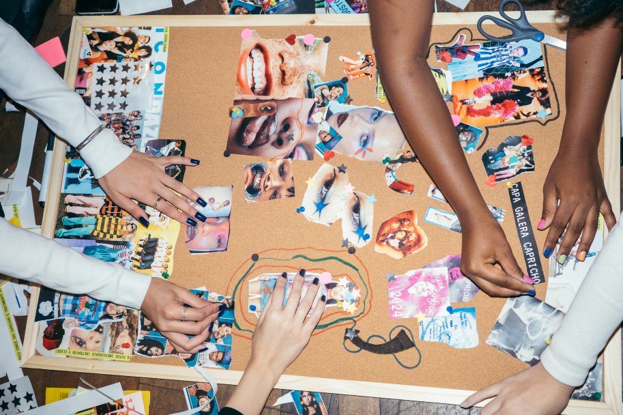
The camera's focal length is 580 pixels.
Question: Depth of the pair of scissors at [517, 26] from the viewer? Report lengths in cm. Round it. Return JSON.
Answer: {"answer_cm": 94}

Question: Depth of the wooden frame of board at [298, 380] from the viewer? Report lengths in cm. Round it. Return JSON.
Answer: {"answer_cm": 88}

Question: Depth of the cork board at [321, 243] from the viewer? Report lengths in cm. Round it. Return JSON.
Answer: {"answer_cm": 90}

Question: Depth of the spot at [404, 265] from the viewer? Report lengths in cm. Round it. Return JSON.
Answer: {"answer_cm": 88}

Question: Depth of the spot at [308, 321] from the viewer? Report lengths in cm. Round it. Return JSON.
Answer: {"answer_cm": 88}

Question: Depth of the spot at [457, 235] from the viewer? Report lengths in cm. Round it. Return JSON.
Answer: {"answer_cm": 88}

